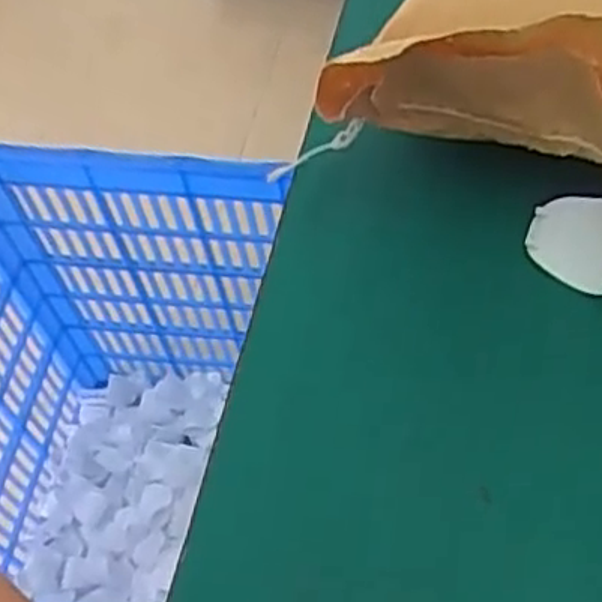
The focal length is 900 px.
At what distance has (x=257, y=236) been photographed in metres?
0.956

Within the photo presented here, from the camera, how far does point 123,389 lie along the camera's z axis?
1184 millimetres

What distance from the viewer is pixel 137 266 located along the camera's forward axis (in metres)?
1.028

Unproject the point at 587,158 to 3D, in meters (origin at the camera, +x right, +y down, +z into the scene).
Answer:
(0.115, -0.057, 0.362)

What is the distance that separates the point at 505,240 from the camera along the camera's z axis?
374 mm

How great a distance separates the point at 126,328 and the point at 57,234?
0.158 meters

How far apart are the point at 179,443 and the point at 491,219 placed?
2.562 ft

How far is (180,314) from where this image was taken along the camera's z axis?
1085 millimetres

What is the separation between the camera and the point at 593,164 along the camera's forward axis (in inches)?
14.26

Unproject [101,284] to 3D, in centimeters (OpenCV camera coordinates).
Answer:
(-21.8, -1.2, 106.7)

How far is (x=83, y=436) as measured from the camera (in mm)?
1149

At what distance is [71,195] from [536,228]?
0.662 metres

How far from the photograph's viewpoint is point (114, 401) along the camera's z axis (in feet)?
3.872

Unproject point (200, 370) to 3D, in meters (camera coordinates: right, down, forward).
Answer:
(-0.122, 0.090, 1.154)

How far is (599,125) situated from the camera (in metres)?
0.341
